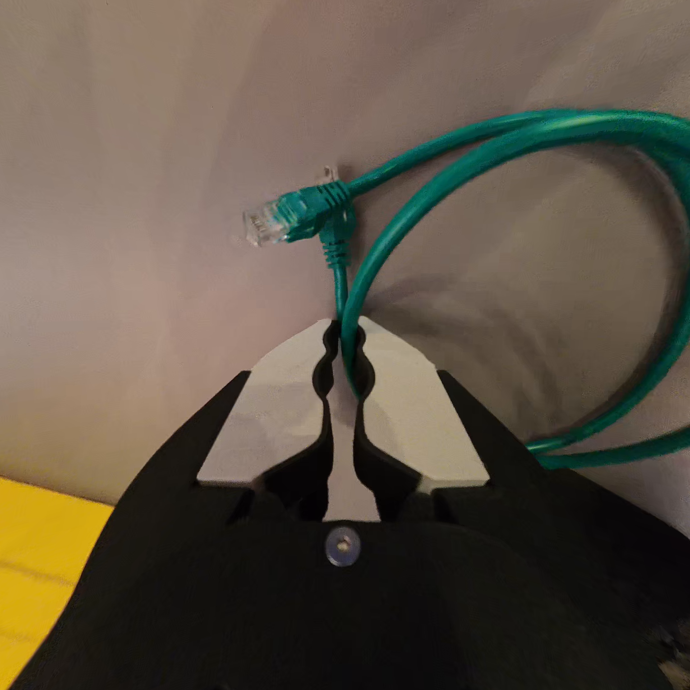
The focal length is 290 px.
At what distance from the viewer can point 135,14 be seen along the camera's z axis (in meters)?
0.110

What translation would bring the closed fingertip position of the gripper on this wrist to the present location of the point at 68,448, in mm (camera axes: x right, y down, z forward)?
(-197, 84, 64)

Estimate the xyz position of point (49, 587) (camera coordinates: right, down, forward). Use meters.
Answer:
(-0.171, 0.140, 0.167)

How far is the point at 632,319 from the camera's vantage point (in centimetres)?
13.1

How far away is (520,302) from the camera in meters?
0.134

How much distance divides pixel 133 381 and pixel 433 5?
226 millimetres

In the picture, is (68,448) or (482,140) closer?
(482,140)

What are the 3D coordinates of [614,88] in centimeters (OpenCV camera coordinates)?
(9.5, -9.1, 10.2)

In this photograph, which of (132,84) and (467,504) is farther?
(132,84)

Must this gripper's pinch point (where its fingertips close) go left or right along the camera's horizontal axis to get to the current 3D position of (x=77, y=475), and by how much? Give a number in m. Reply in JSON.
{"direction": "left", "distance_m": 0.200}

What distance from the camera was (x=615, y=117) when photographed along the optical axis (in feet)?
0.254

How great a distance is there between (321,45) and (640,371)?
0.197 metres

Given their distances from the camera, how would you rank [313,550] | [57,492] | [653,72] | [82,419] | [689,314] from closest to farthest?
[313,550] < [653,72] < [689,314] < [82,419] < [57,492]

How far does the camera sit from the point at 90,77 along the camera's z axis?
11.9 centimetres

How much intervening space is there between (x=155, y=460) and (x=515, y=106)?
6.39 inches

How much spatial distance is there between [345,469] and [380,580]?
0.146m

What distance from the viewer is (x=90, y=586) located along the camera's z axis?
0.048 m

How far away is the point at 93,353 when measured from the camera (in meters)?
0.172

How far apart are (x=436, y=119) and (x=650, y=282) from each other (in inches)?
4.48

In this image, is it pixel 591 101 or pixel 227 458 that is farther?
pixel 591 101

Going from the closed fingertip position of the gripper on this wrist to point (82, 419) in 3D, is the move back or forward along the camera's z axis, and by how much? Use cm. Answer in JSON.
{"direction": "forward", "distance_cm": 5.1}

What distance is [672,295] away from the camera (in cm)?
12.5

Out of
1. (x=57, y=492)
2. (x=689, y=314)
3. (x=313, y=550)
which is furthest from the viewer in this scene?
(x=57, y=492)

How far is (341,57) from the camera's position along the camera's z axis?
108mm

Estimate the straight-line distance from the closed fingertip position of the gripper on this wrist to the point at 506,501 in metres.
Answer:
0.099

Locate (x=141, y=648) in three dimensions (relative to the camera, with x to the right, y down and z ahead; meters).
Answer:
(-0.027, 0.041, 0.039)

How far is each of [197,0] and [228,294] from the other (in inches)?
4.31
